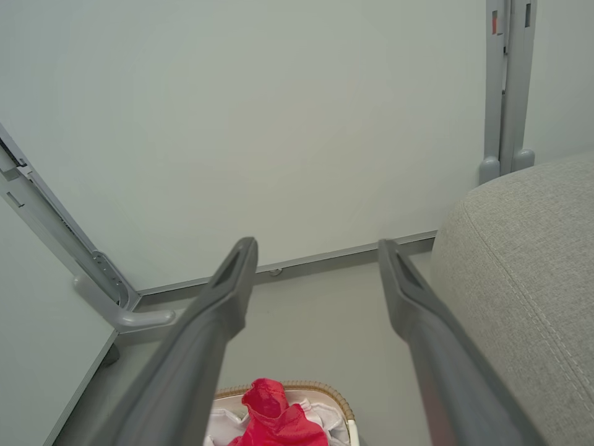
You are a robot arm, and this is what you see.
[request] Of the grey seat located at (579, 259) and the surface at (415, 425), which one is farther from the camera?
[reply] The surface at (415, 425).
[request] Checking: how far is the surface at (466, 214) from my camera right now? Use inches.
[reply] Around 14.2 inches.
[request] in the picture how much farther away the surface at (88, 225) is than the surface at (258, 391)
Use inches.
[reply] Around 13.2 inches.
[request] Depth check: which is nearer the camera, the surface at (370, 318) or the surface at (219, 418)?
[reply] The surface at (219, 418).
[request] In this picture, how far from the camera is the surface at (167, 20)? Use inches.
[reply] Around 20.0 inches.
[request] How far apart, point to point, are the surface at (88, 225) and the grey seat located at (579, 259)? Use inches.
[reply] Around 36.1 inches.
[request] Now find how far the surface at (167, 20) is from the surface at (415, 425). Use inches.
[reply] Around 30.7 inches.
